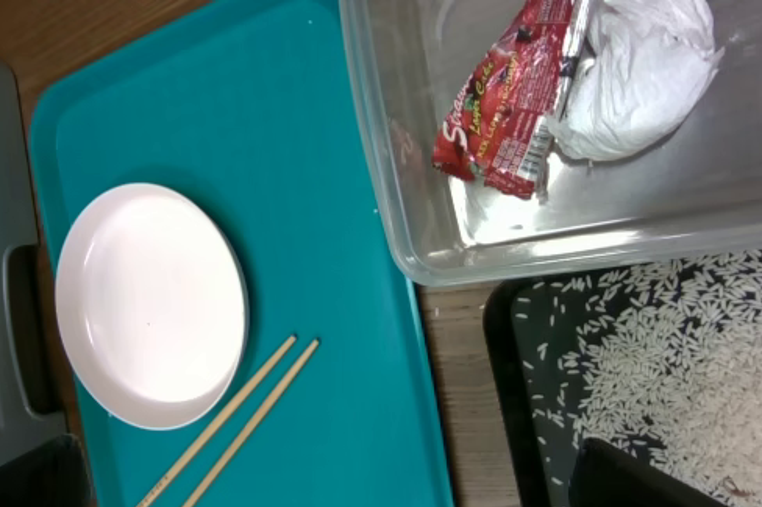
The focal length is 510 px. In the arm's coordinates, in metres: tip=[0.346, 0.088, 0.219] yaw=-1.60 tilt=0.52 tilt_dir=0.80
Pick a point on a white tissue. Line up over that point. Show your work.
White tissue: at (637, 92)
Spot straight below the gripper: (476, 307)
Error right in the picture ≈ 0.073 m
Error up in the picture ≈ 0.107 m
Picture right, in the arm's axes = (cos(yaw), sin(yaw)) = (cos(-1.60), sin(-1.60)) = (-0.029, -1.000)
Picture up, in the arm's axes = (-sin(yaw), cos(yaw)) = (1.000, -0.029)
Move = error right · picture right + error up · picture up = 0.073 · (-0.029, -1.000) + 0.107 · (1.000, -0.029) = (0.105, -0.076) m
New position = tip + move = (0.346, 0.088) + (0.105, -0.076) = (0.451, 0.012) m
Distance to move = √(0.105² + (-0.076)²) = 0.130 m
Lined up before moving (within 0.02 m)? 0.130 ≥ 0.02, so no
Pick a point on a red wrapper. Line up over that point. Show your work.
Red wrapper: at (492, 142)
Spot straight below the gripper: (476, 307)
Error right in the picture ≈ 0.009 m
Error up in the picture ≈ 0.092 m
Picture right, in the arm's axes = (cos(yaw), sin(yaw)) = (cos(-1.60), sin(-1.60)) = (-0.029, -1.000)
Picture up, in the arm's axes = (-sin(yaw), cos(yaw)) = (1.000, -0.029)
Move = error right · picture right + error up · picture up = 0.009 · (-0.029, -1.000) + 0.092 · (1.000, -0.029) = (0.092, -0.012) m
New position = tip + move = (0.346, 0.088) + (0.092, -0.012) = (0.438, 0.076) m
Distance to move = √(0.092² + (-0.012)²) = 0.093 m
Lined up before moving (within 0.02 m)? 0.093 ≥ 0.02, so no
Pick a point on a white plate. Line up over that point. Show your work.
White plate: at (152, 301)
Spot straight below the gripper: (476, 307)
Error right in the picture ≈ -0.250 m
Error up in the picture ≈ -0.012 m
Picture right, in the arm's axes = (cos(yaw), sin(yaw)) = (cos(-1.60), sin(-1.60)) = (-0.029, -1.000)
Picture up, in the arm's axes = (-sin(yaw), cos(yaw)) = (1.000, -0.029)
Move = error right · picture right + error up · picture up = -0.250 · (-0.029, -1.000) + (-0.012) · (1.000, -0.029) = (-0.005, 0.250) m
New position = tip + move = (0.346, 0.088) + (-0.005, 0.250) = (0.341, 0.338) m
Distance to move = √((-0.005)² + 0.250²) = 0.250 m
Lined up before moving (within 0.02 m)? 0.250 ≥ 0.02, so no
